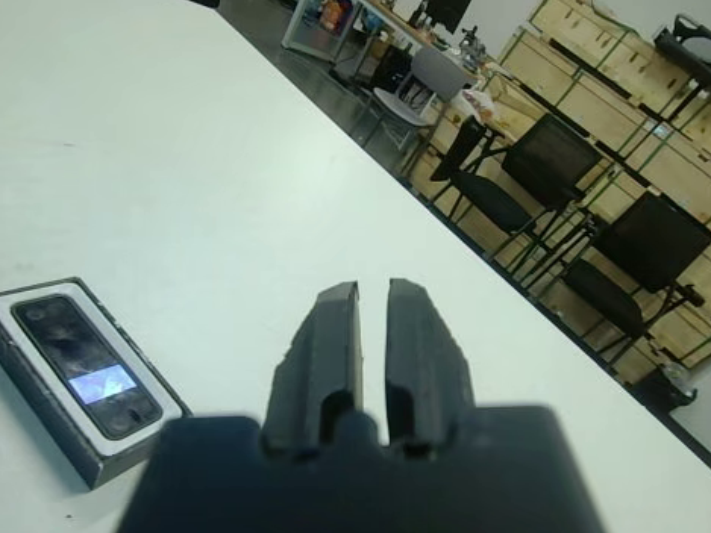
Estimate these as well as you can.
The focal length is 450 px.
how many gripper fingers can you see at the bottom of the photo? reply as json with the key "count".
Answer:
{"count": 2}
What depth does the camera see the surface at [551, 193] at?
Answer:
Approximately 2.46 m.
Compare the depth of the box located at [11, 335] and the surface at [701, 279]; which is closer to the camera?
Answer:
The box located at [11, 335], it seems.
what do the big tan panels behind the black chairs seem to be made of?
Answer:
they look like they're made of wood.
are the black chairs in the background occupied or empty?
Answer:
they're empty.
